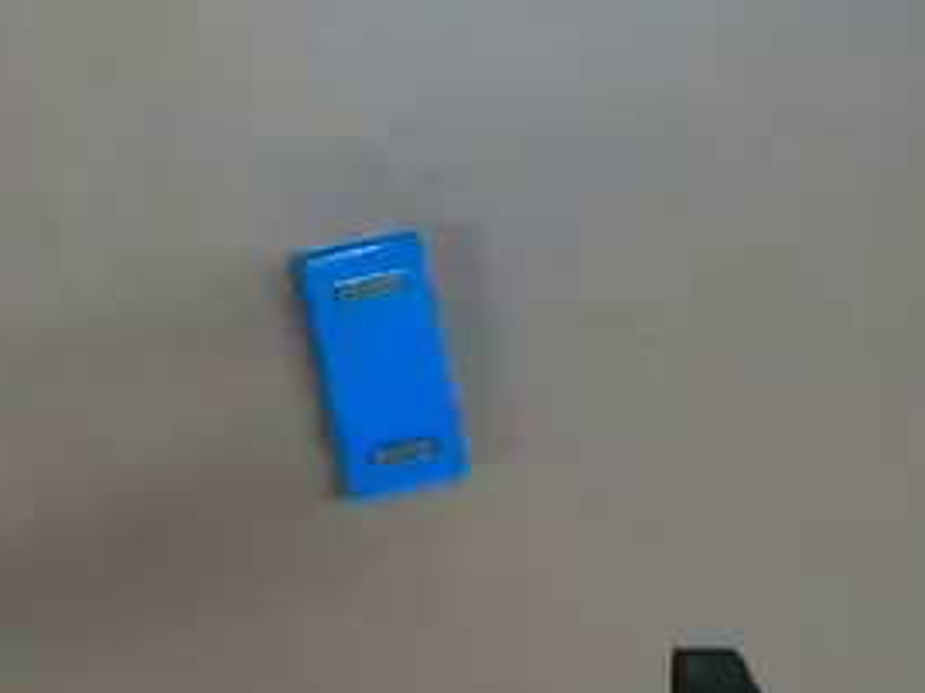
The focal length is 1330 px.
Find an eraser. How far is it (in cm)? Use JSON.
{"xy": [383, 360], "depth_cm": 55.6}
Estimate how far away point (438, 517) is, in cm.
59.2
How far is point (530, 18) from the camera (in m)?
0.58
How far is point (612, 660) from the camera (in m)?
0.60
